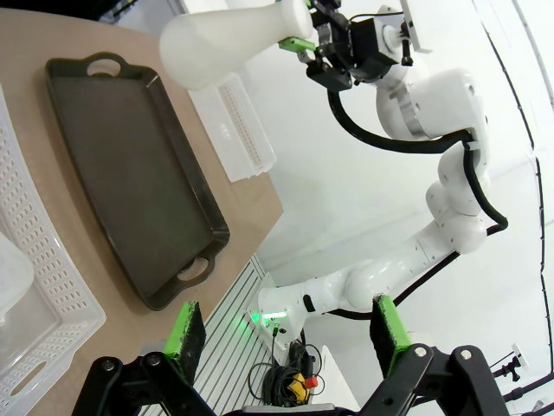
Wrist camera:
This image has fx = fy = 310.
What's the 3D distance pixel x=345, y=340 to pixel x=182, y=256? 1.723 meters
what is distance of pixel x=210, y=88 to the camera 0.693 meters
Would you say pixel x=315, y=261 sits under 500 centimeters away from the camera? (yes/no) yes
